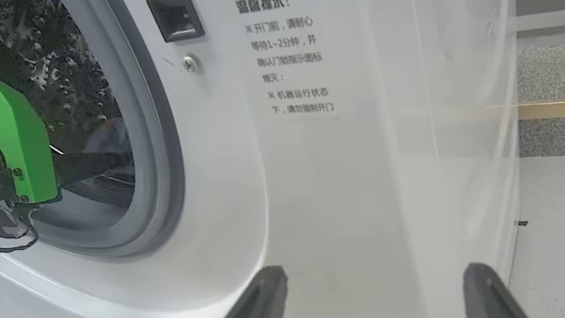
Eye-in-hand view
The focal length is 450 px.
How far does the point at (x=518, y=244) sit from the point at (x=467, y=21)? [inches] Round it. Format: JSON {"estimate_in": 19}
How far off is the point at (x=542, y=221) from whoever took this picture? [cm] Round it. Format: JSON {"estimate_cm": 66}
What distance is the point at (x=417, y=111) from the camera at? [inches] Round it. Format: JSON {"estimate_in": 8}
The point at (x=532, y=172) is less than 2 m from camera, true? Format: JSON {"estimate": true}
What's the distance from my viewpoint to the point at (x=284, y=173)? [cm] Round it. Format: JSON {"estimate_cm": 22}
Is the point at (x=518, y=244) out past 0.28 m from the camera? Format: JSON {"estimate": true}
